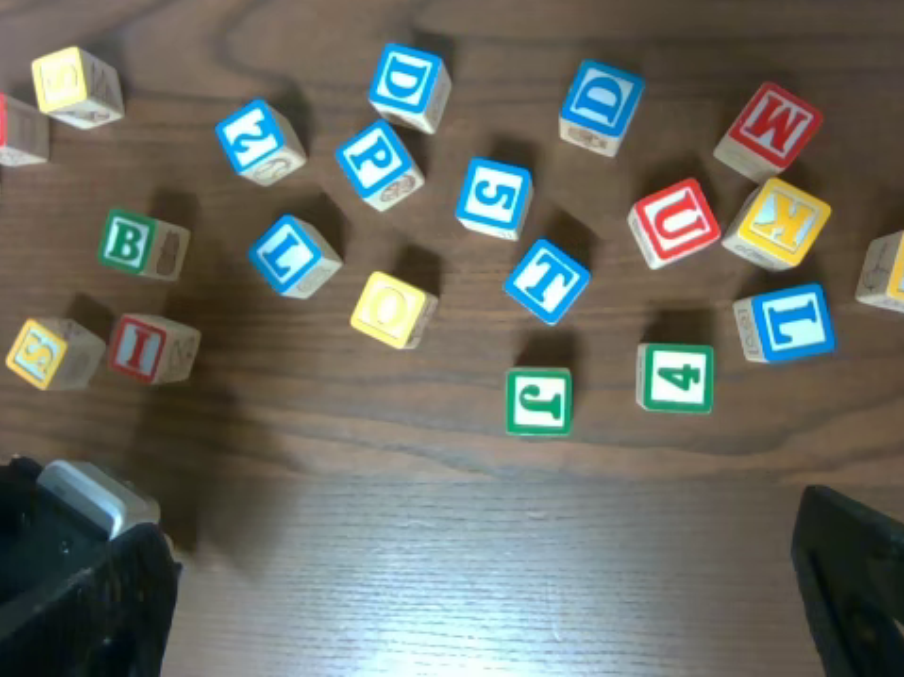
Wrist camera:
[request] Straight-line distance from the fingertips of the gripper to the yellow cube at [772, 234]: at most 10 centimeters?
[reply] no
[request] From the camera's view, compared with the yellow cube at [772, 234], is the wooden cube at [80, 99] right or left?
[reply] left
[request] To bring the yellow cube at [772, 234] over to the wooden cube at [80, 99], does the robot need to move it down or up in the image?
[reply] up
[request] Would advancing the gripper 40 centimeters along its pointing direction carry the fingertips beyond the point level with the wooden cube at [80, 99]?
[reply] yes
